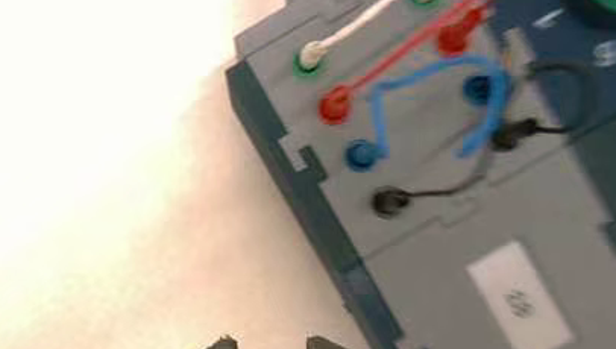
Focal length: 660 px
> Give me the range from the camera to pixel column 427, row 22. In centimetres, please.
~30.0 centimetres
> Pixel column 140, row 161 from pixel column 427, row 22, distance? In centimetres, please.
~17.2 centimetres
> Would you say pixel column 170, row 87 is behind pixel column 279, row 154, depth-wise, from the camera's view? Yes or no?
yes
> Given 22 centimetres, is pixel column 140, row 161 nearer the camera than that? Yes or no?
no
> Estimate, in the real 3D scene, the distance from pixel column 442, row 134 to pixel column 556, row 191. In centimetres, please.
~5.4 centimetres
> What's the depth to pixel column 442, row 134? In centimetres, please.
~29.6 centimetres
